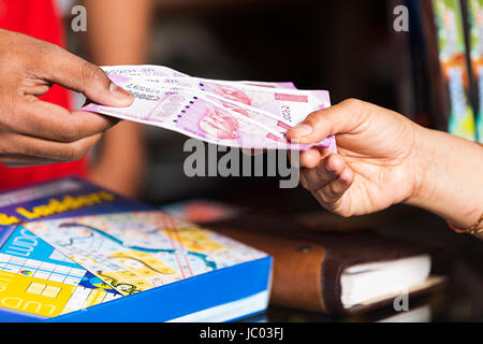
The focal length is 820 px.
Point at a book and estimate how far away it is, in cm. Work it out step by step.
Pixel: (332, 263)
Edges: (166, 208), (439, 287)
Apparent size = sqrt((439 - 166)**2 + (287 - 208)**2) = 284 px
Actual size ~ 18.9 cm
Distance from the camera = focal length * actual size / apparent size = 820 * 18.9 / 284 = 54.6 cm
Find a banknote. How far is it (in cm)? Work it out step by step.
Pixel: (216, 106)
Edges: (87, 104), (334, 139)
Apparent size = sqrt((334 - 87)**2 + (139 - 104)**2) = 249 px
Actual size ~ 15.7 cm
Distance from the camera = focal length * actual size / apparent size = 820 * 15.7 / 249 = 51.7 cm
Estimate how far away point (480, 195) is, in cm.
57.8
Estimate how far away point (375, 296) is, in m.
0.537
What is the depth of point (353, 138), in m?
0.543
